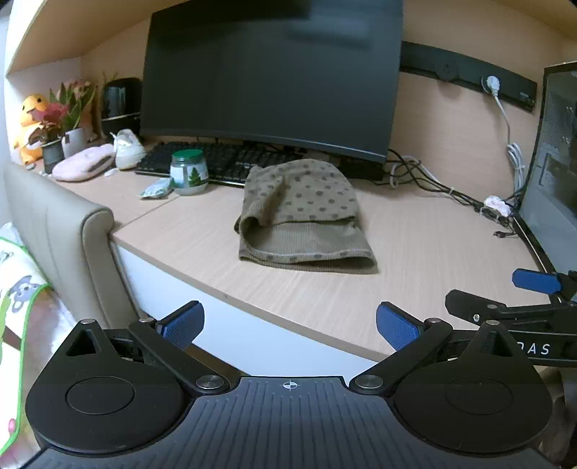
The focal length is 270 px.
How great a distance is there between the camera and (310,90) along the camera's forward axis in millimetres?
464

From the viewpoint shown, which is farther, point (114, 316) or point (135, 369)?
point (114, 316)

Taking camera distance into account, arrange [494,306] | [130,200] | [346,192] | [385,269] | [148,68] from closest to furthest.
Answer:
[494,306] < [385,269] < [346,192] < [130,200] < [148,68]

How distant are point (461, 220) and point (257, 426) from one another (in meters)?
0.569

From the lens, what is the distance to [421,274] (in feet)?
1.084

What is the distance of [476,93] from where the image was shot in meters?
0.459

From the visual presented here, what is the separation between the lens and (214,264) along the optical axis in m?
0.326

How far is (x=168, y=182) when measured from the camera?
1.626ft

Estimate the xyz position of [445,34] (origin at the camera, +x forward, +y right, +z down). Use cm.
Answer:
(41.9, 36.1, -47.6)

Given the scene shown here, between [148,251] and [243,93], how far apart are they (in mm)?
386

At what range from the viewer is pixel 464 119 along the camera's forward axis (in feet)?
1.656

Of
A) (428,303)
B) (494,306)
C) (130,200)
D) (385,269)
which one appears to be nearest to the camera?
(494,306)

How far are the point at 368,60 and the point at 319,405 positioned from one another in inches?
20.25

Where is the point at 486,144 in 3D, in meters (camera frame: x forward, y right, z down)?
(0.502, 0.475, -0.228)

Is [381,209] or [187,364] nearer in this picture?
[187,364]

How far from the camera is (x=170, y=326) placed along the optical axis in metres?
0.095

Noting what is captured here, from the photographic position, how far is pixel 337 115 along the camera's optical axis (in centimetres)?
46.6

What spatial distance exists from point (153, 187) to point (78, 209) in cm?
17.7

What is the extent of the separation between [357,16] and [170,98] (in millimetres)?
492

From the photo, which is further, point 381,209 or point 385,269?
point 381,209

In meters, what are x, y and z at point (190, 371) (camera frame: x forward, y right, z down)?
(0.064, -0.027, 0.036)

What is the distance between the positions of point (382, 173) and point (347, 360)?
1.606 ft

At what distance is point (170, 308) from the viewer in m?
0.370
